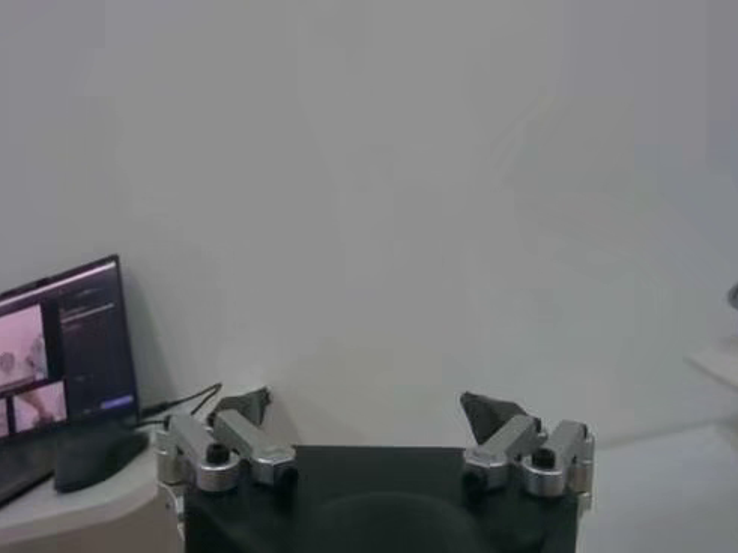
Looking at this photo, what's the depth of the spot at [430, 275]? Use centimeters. 69.4 cm.
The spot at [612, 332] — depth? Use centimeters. 65.7 cm.
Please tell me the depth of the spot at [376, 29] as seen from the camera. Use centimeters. 68.7 cm.
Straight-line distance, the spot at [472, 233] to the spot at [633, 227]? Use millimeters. 201 mm.
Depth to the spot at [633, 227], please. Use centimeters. 64.4 cm.
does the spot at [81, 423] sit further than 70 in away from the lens No.
